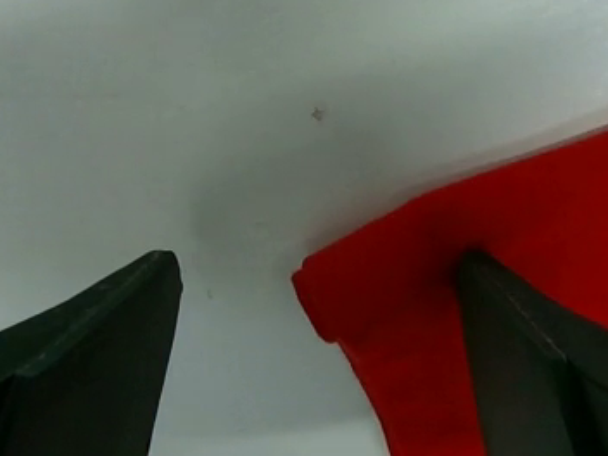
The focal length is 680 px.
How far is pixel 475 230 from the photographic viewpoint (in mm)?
142

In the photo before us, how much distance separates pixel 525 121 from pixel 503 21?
0.068ft

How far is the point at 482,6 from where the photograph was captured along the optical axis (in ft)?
0.392

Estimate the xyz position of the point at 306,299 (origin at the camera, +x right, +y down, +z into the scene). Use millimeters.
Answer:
(1, 17, 161)

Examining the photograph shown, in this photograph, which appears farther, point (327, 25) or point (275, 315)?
point (275, 315)

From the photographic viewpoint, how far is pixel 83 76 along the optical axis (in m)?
0.142

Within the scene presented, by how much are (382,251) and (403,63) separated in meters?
0.042

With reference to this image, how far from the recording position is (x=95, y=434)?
0.105 m

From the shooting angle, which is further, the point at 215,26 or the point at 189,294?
the point at 189,294

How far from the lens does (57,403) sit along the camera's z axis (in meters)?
0.092

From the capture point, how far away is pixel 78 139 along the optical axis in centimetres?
15.1

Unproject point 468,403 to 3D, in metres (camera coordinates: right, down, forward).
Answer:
(0.041, 0.044, 0.168)

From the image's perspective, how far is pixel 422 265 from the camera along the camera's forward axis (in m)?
0.149

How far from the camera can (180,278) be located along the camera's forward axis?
0.158 metres

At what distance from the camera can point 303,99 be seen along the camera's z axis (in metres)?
0.136

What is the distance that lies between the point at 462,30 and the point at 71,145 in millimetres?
88

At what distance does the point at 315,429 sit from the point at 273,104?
0.093 m

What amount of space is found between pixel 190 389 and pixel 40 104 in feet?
0.277

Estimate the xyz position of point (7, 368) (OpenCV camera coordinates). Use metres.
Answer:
(-0.037, 0.017, 0.087)

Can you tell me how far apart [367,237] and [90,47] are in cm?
7.0

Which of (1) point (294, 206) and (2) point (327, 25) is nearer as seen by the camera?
(2) point (327, 25)
